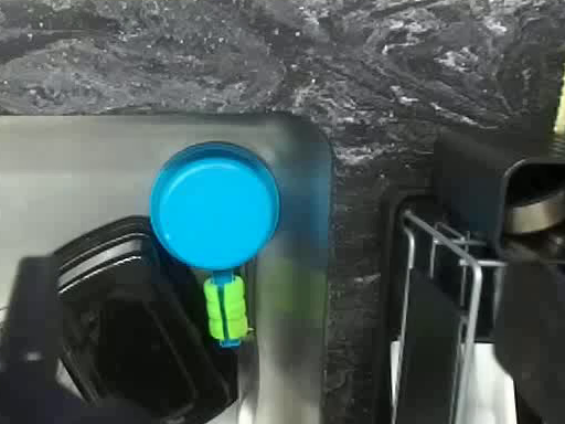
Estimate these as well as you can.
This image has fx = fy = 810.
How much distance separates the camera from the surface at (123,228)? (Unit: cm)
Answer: 74.5 centimeters
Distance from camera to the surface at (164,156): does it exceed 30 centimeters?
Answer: yes
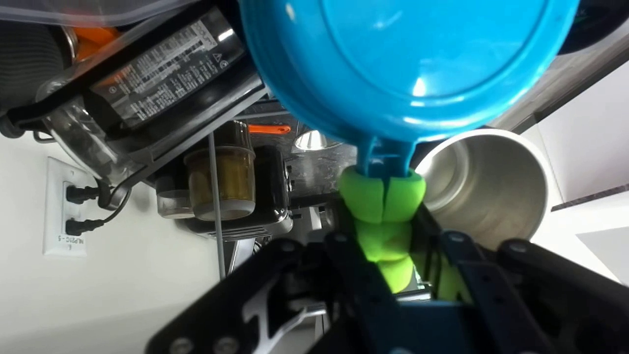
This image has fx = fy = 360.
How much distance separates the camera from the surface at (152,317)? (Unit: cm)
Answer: 70.1 centimeters
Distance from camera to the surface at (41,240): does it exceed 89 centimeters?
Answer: no
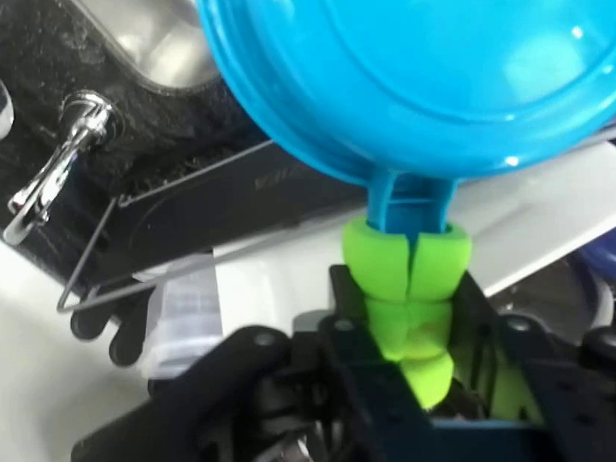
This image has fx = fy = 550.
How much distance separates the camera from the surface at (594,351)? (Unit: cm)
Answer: 12.0 centimeters
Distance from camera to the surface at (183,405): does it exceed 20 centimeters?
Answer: no
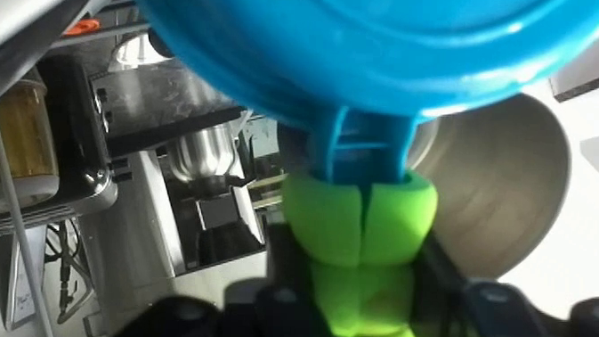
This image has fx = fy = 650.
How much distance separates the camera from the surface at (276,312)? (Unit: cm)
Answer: 12.0 centimeters
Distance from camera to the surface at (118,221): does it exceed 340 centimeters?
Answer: no
